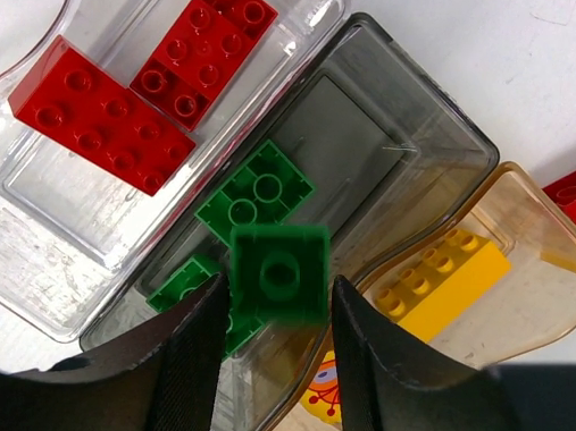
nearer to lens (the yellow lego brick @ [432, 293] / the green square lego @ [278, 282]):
the green square lego
